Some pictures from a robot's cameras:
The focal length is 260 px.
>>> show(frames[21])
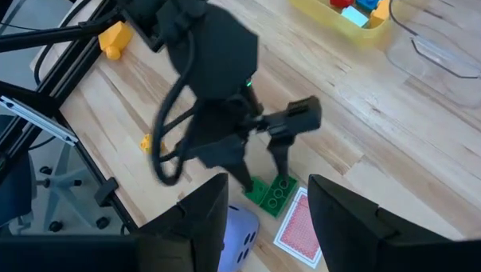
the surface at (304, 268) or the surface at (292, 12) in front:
the surface at (304, 268)
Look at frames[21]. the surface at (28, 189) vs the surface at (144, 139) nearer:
the surface at (144, 139)
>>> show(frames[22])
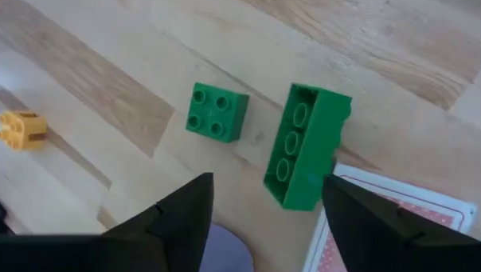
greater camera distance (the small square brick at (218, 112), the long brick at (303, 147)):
the small square brick
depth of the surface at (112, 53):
0.212 metres
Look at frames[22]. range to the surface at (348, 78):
0.149 metres
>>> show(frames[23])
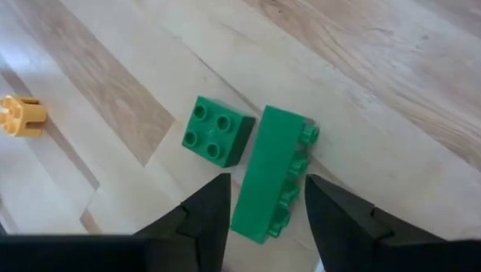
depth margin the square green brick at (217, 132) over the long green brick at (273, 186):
0.025 metres
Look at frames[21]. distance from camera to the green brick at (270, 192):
0.387 metres
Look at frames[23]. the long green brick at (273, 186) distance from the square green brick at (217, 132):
0.046 metres
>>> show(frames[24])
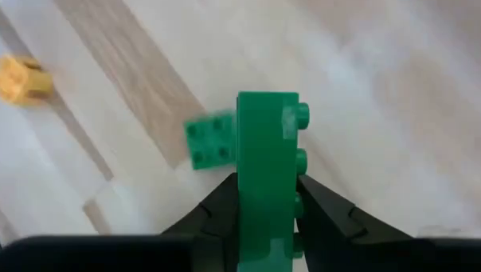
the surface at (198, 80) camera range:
0.172 metres
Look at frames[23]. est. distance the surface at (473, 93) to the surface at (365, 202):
0.085 metres
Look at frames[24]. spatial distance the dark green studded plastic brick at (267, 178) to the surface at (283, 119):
0.020 metres
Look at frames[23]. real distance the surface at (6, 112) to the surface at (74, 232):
0.122 metres
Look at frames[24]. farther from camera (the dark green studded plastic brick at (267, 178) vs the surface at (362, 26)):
the surface at (362, 26)
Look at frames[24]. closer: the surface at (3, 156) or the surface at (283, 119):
the surface at (283, 119)
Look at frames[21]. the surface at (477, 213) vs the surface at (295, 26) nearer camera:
the surface at (477, 213)
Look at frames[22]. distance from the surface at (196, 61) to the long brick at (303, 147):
0.102 metres
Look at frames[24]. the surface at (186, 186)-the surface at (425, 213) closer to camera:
the surface at (425, 213)
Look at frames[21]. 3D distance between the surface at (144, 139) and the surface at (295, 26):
0.336 metres
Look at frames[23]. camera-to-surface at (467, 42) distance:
0.113 metres
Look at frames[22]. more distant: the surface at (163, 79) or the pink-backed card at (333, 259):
the surface at (163, 79)
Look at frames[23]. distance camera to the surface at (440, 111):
0.117 metres
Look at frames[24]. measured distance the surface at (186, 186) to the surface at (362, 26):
0.147 metres
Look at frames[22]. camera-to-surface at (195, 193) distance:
0.083 metres
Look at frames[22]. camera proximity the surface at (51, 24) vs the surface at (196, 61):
the surface at (196, 61)
